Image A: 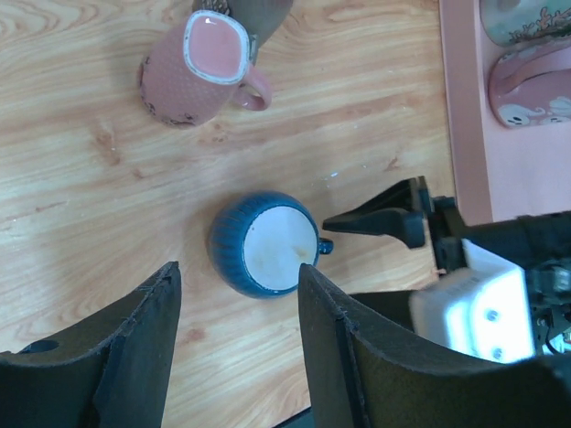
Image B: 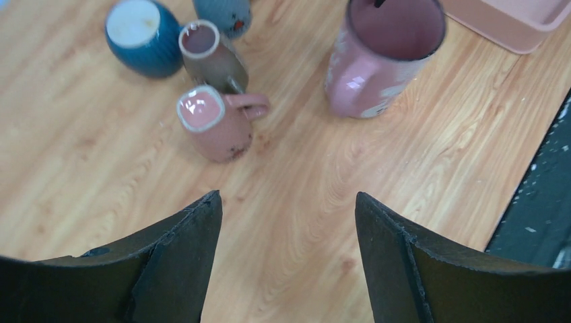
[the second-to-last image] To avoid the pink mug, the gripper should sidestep right.
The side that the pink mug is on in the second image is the right.
